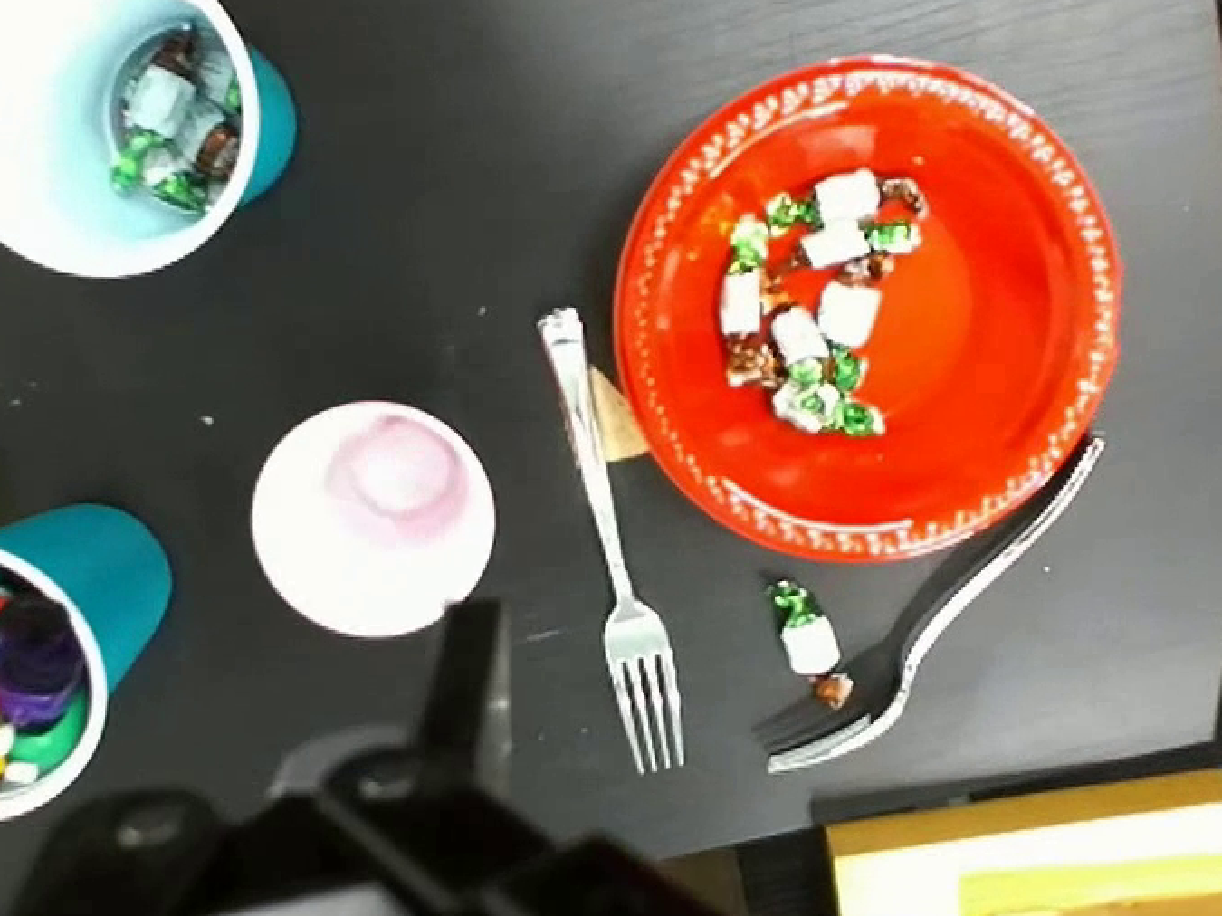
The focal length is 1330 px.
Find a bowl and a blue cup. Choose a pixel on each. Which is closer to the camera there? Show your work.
Bowl: at (1003, 286), depth ≈ 49.7 cm
Blue cup: at (17, 105), depth ≈ 42.2 cm
Comparison: 42.2 < 49.7
Closer to the camera: blue cup
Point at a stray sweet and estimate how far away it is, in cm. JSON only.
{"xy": [810, 648], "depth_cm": 54.6}
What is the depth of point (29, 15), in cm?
40.8
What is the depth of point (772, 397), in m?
0.51
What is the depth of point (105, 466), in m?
0.53
